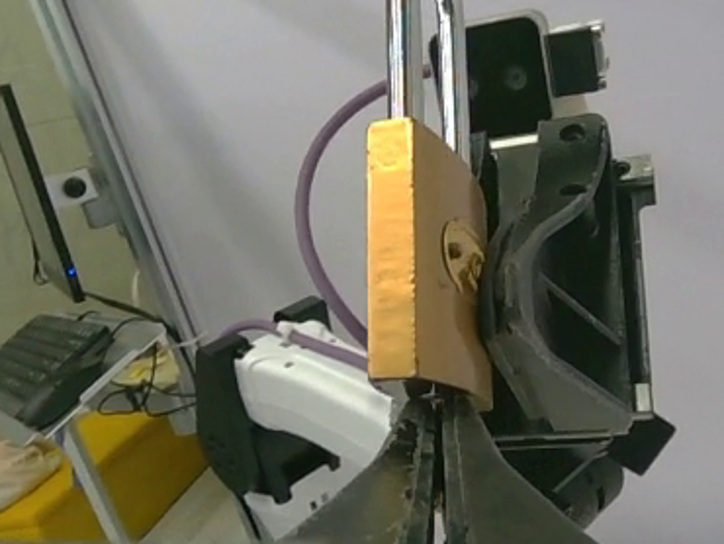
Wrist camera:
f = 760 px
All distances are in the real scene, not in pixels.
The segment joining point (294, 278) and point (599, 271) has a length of 67.1 cm.
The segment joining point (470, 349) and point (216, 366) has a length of 36.4 cm.
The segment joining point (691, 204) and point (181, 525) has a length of 264.9 cm.
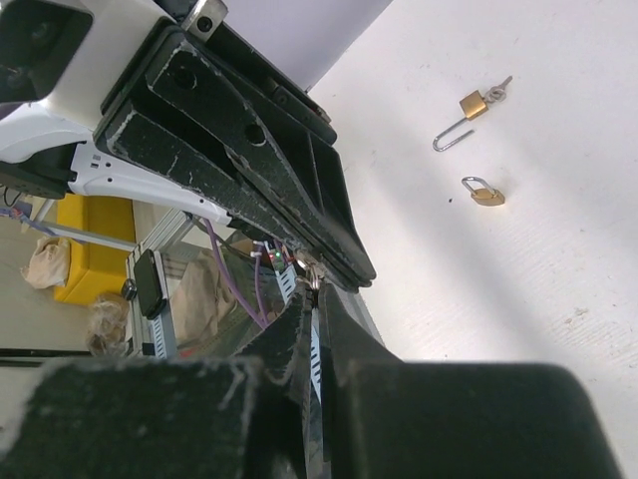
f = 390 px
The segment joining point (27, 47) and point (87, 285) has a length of 274.2 cm.
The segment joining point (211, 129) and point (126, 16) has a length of 4.9 cm.
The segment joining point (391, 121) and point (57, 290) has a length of 269.1 cm.
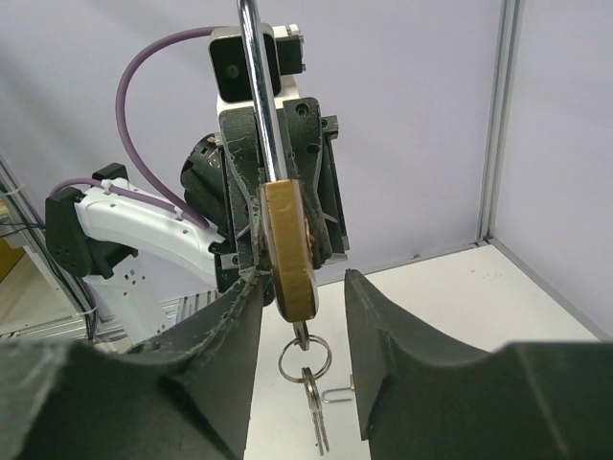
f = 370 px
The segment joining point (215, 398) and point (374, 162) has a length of 80.8 cm.
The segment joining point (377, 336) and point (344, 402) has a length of 61.6 cm.
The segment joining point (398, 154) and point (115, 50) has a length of 59.2 cm.
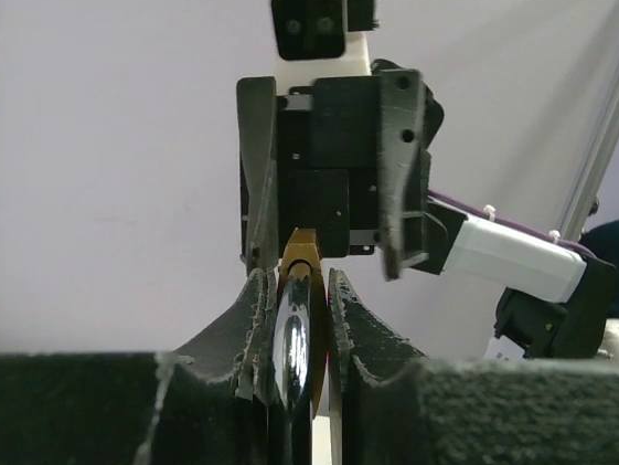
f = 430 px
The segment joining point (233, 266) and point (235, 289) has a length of 4.4 cm.
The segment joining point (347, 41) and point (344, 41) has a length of 0.4 cm.
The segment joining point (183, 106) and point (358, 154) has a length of 51.4 cm.
